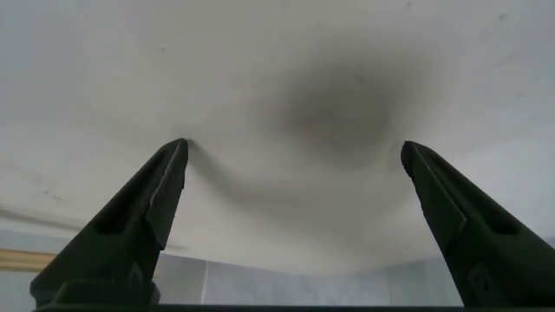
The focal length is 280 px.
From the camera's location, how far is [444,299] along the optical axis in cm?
56.3

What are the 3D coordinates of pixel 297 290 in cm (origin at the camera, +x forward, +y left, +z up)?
(74.7, -5.6, -35.7)

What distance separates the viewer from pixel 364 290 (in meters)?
0.657

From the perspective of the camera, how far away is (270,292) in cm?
78.7

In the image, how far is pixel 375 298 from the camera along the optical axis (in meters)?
0.639

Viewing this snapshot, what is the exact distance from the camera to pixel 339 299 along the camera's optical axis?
68.4cm

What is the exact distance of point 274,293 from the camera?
78.0 cm

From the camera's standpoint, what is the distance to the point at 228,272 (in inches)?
34.99

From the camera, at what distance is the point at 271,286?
0.790 m

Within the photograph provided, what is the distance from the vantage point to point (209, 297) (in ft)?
2.920
